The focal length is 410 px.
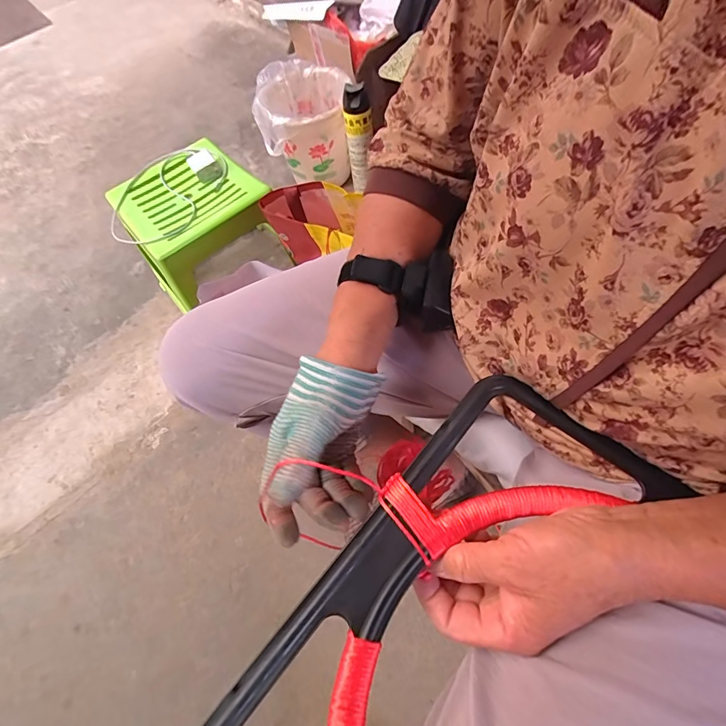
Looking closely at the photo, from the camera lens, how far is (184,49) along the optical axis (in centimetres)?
143.7

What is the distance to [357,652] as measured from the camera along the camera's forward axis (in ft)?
0.741

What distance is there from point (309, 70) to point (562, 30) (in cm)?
103.4

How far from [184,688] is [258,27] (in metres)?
1.868

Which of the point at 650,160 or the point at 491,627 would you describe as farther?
the point at 491,627

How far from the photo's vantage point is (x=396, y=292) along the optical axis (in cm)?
34.0

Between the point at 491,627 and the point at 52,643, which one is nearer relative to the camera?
the point at 491,627

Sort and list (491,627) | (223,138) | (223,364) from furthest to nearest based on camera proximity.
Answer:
(223,138) > (223,364) > (491,627)

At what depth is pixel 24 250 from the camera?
3.709ft

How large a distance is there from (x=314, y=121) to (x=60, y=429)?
2.906 ft

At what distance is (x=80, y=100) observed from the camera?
53.77 inches

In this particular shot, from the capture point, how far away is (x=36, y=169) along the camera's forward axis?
1275mm

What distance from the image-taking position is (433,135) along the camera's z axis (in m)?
0.325

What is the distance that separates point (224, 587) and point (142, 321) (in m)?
0.650

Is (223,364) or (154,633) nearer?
(223,364)

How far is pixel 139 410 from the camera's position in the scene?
0.881 m

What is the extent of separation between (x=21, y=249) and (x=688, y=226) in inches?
58.03

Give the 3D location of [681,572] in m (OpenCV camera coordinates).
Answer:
(0.160, 0.105, 0.205)

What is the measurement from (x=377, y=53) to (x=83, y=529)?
1.248 m

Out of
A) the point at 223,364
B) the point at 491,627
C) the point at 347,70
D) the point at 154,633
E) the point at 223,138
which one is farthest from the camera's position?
the point at 223,138

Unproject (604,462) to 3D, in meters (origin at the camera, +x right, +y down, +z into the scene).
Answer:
(0.169, 0.069, 0.287)

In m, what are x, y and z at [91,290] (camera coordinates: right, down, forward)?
(-0.703, -0.188, 1.059)

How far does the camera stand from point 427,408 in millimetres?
423
